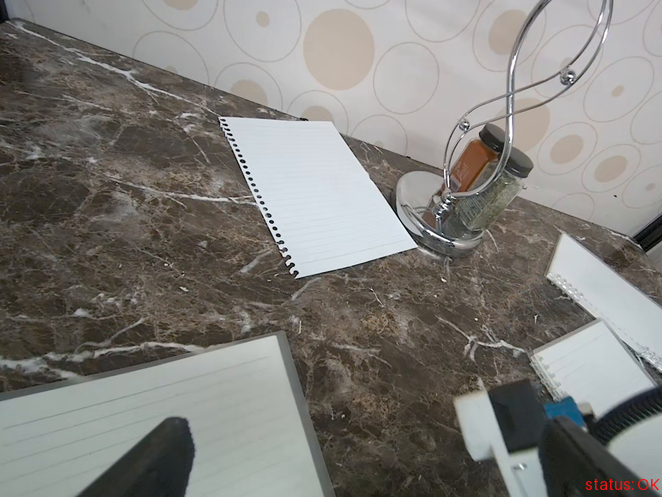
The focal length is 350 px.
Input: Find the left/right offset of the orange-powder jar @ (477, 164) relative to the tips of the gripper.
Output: 151 mm to the right
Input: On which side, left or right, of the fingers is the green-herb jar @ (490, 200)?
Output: Right
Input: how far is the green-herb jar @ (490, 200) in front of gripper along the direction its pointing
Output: 358 mm
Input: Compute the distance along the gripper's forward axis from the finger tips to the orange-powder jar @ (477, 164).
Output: 395 mm
